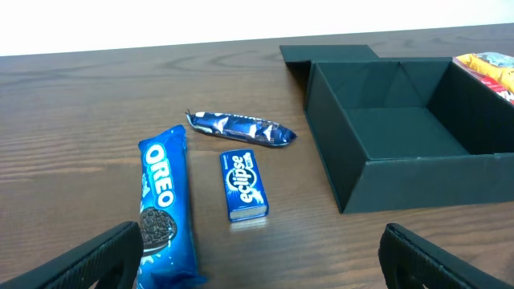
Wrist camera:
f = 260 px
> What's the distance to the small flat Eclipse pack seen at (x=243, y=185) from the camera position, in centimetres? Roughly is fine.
Approximately 26 cm.
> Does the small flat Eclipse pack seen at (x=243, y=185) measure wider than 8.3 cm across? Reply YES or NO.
NO
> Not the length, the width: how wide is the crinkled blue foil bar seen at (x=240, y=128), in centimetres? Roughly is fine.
3 cm, roughly.
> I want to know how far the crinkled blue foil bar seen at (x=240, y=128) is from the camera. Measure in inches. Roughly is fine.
Its depth is about 13 in.
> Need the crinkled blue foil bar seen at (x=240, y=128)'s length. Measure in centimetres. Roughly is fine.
It comes to about 14 cm.
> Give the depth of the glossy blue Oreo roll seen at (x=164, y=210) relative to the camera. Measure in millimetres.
The glossy blue Oreo roll seen at (x=164, y=210) sits about 218 mm away.
